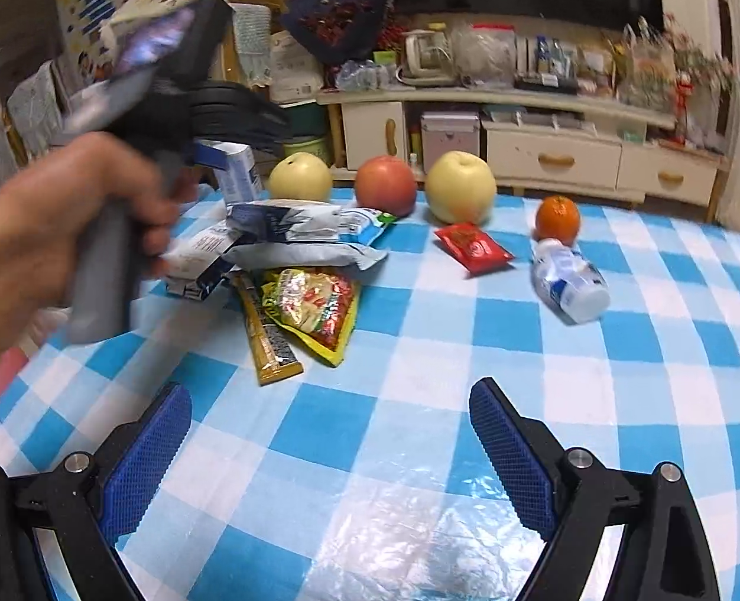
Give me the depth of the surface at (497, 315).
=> 11.1 in.
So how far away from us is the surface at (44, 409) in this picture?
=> 8.9 in.
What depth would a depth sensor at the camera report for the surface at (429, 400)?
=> 9.1 in.
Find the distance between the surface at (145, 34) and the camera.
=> 6.4 in.
